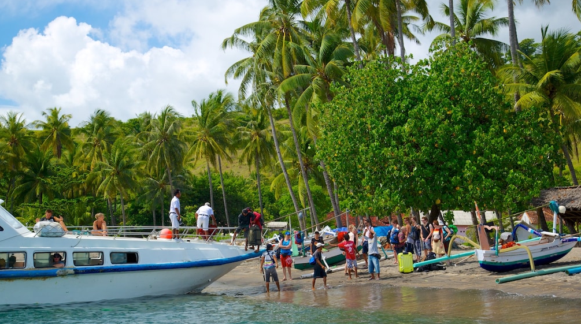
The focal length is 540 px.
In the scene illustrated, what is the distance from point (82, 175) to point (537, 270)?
47.1 m

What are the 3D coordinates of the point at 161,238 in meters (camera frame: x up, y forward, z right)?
(-2.49, 17.51, -4.19)

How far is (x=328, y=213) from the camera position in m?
59.2

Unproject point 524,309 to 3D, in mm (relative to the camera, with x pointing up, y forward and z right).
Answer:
(-3255, 12003, 5156)

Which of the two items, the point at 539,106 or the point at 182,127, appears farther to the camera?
the point at 182,127

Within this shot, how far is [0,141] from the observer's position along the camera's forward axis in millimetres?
49011

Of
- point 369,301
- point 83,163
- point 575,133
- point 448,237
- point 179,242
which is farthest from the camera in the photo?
point 83,163

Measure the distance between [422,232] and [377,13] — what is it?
14227 millimetres

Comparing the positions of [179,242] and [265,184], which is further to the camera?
[265,184]

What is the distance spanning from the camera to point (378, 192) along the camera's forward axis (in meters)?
20.9

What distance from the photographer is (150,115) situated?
58899mm

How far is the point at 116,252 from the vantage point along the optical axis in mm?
16241

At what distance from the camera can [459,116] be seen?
779 inches

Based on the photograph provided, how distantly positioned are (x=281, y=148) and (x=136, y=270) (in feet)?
99.6

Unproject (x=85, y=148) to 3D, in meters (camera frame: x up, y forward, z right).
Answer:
(1.43, 58.41, -22.13)

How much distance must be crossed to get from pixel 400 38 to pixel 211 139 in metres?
23.0

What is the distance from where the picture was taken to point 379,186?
2158 cm

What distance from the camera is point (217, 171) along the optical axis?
3081 inches

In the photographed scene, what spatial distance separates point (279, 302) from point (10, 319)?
23.6 ft

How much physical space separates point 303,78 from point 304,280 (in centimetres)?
1234

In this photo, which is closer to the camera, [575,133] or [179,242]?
[179,242]

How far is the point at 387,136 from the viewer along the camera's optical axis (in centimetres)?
2107

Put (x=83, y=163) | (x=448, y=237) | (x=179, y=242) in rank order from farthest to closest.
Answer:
1. (x=83, y=163)
2. (x=448, y=237)
3. (x=179, y=242)
